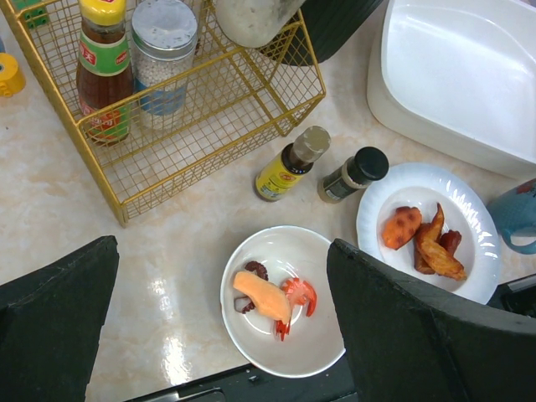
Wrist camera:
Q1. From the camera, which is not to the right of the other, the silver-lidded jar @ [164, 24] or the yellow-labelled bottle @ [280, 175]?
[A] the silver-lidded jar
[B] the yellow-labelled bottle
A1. A

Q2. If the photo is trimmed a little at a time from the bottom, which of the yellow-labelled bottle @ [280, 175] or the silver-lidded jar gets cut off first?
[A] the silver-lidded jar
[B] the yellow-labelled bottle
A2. B

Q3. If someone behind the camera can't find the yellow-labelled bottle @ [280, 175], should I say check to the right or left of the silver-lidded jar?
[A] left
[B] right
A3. B

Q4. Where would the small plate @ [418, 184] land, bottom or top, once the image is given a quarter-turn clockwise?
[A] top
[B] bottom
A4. B

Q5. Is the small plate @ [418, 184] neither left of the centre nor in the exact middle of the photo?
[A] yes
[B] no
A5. A

